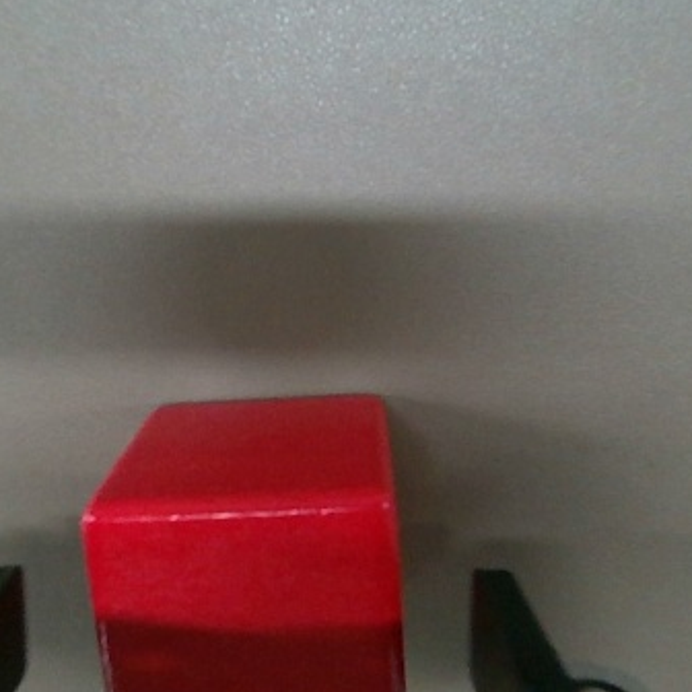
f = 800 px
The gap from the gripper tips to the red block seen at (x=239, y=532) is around 1.9 in.
